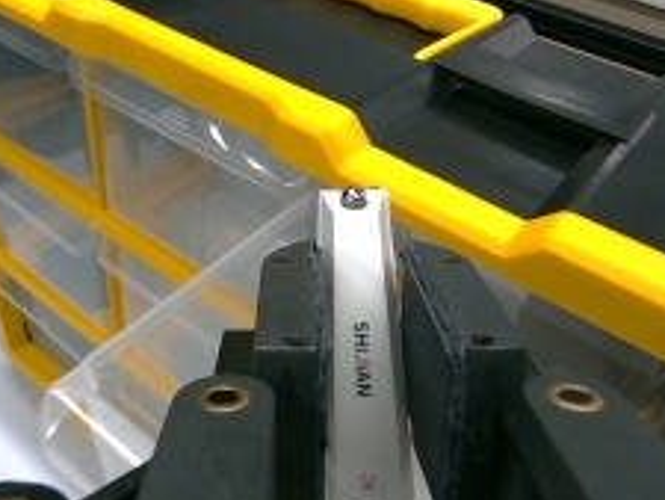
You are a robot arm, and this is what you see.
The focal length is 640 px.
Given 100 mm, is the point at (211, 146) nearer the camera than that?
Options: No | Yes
No
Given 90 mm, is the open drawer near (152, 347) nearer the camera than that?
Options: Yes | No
No
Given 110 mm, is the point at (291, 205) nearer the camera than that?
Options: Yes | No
No
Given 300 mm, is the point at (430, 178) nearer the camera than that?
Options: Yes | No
Yes
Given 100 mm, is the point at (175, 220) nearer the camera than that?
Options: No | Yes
No
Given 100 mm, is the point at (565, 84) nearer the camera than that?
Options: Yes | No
No
